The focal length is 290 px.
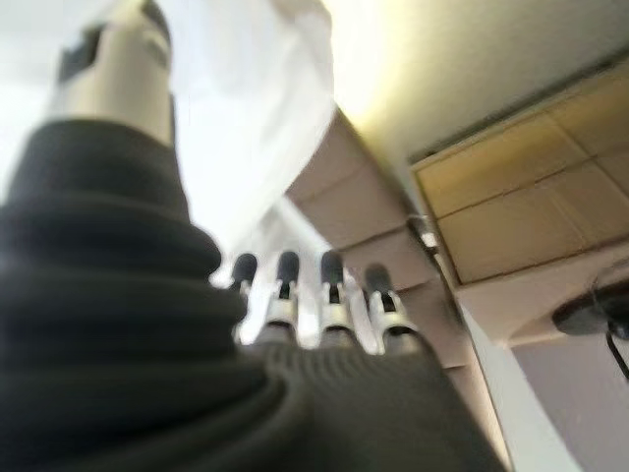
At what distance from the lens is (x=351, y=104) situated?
559 millimetres

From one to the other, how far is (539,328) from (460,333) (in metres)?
0.148

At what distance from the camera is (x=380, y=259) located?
64.2cm

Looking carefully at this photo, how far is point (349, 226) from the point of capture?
1.872 feet

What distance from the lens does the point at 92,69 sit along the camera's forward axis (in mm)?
66

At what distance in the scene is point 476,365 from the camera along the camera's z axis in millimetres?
699

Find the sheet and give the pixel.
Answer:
[256, 108]

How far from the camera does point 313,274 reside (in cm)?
55.5

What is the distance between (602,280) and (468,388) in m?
0.346

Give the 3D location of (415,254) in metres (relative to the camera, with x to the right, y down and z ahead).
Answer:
(0.271, 0.032, 0.633)

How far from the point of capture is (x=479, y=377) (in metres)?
0.696

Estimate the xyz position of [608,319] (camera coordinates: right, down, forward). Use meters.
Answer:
(0.582, 0.145, 0.525)

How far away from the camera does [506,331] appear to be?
0.618m
